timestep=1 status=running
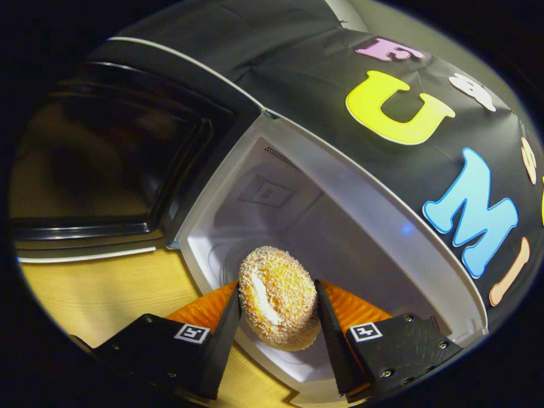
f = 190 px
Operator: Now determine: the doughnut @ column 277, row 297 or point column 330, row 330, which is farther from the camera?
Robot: the doughnut @ column 277, row 297
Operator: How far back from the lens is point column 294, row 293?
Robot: approximately 10.9 centimetres
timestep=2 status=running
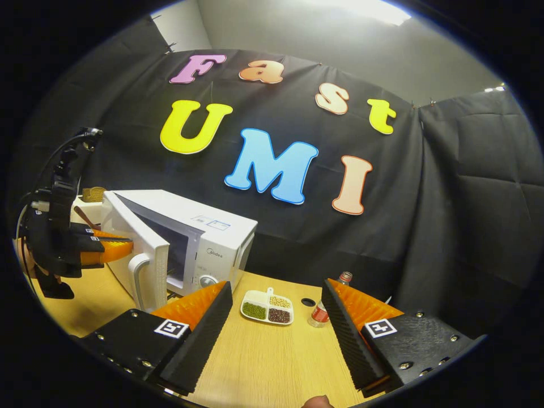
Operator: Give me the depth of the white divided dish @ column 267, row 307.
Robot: approximately 42.6 centimetres
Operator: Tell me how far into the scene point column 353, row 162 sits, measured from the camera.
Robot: approximately 74.8 centimetres
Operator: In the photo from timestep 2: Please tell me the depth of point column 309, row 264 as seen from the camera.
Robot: approximately 74.5 centimetres
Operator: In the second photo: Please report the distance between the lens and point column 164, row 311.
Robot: approximately 8.1 centimetres
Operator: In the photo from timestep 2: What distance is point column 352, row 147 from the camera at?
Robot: approximately 74.9 centimetres
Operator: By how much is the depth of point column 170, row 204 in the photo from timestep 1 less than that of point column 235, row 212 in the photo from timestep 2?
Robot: 57.3 centimetres
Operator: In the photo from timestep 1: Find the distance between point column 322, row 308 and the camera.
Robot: approximately 9.8 centimetres
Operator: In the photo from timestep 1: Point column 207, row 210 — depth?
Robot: approximately 20.4 centimetres
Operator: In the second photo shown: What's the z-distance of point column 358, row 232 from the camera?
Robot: approximately 73.3 centimetres
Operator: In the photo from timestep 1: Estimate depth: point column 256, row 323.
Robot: approximately 9.3 centimetres
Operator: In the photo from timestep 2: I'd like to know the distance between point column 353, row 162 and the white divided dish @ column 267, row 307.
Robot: approximately 74.1 centimetres
